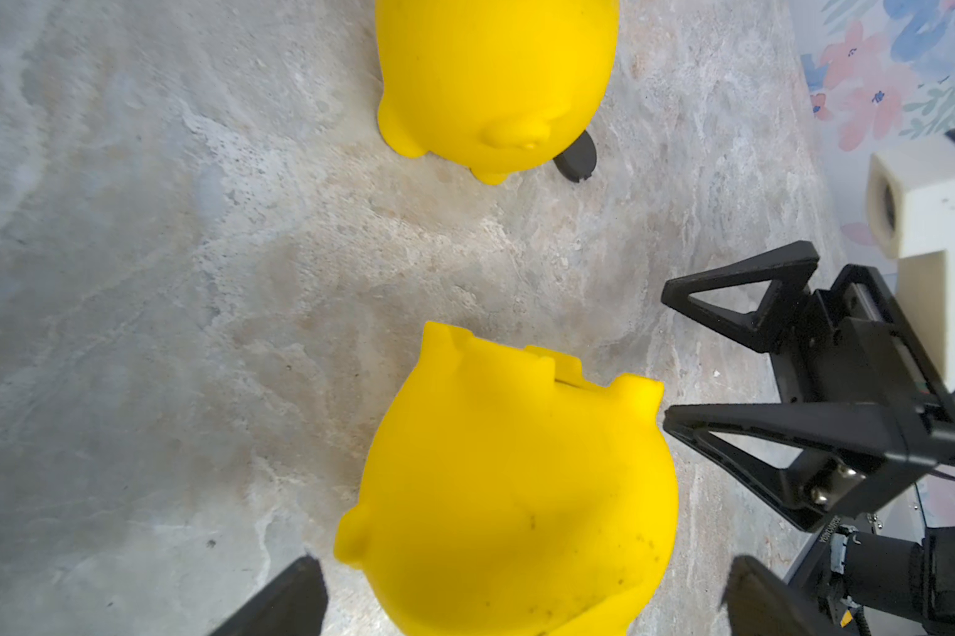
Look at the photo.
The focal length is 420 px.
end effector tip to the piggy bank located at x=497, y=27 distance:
153 millimeters
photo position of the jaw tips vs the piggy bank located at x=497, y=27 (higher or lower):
lower
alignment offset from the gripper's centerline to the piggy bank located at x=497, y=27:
left by 10 millimeters; up by 110 millimeters
